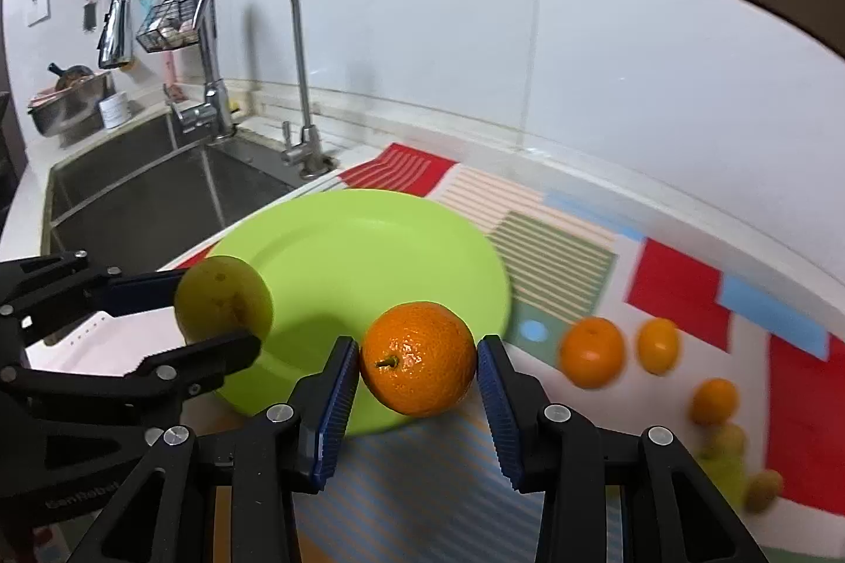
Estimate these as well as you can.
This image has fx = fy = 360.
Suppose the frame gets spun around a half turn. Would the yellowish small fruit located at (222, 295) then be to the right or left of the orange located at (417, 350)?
right
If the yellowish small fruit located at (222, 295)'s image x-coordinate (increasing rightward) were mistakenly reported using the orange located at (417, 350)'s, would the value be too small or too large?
too large
